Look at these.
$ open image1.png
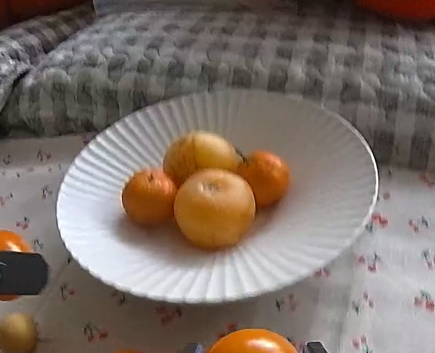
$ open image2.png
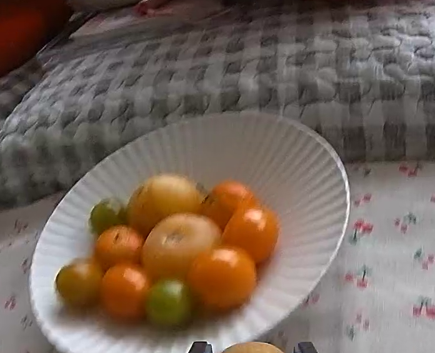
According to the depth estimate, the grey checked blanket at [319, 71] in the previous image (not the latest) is 37.3 cm from the camera.
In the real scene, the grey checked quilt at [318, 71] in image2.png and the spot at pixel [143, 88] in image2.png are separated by 14.8 cm, point to point.
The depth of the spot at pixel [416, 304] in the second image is 23.6 cm.
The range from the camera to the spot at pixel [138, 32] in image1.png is 45.6 cm.
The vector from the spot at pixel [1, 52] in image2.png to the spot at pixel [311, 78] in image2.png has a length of 44.0 cm.
